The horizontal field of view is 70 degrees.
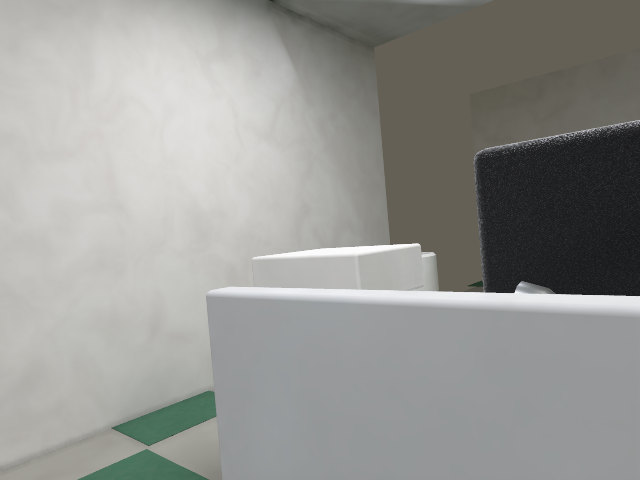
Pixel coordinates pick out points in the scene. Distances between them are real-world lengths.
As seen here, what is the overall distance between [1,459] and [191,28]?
10.495ft

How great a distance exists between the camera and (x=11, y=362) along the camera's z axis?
2.590m

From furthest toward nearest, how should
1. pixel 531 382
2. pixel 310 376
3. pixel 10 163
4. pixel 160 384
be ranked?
pixel 160 384, pixel 10 163, pixel 310 376, pixel 531 382

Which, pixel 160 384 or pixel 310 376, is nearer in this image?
pixel 310 376

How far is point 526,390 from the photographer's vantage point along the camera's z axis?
22.0cm

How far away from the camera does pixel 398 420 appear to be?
269 mm

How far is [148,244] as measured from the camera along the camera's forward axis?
3.256m

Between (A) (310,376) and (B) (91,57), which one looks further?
(B) (91,57)

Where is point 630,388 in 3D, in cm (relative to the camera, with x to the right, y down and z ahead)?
(13.1, 6.3, 19.2)

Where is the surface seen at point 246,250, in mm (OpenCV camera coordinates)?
(-636, 91, 3935)

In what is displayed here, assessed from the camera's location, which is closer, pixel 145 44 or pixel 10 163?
pixel 10 163

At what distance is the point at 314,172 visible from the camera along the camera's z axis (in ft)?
15.314

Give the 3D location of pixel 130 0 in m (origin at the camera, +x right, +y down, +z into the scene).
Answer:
(-1.355, -1.712, 3.250)

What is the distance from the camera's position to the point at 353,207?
514.5cm

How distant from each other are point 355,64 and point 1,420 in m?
4.685

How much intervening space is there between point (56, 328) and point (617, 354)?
3.149m

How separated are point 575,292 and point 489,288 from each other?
10.23 inches

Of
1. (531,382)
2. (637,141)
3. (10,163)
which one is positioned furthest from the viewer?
(10,163)

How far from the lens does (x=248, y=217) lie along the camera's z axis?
13.029ft

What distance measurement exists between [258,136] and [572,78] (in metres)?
5.578

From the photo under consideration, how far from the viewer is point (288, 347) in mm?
325

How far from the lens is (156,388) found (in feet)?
10.642

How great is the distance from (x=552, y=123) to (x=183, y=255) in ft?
21.039
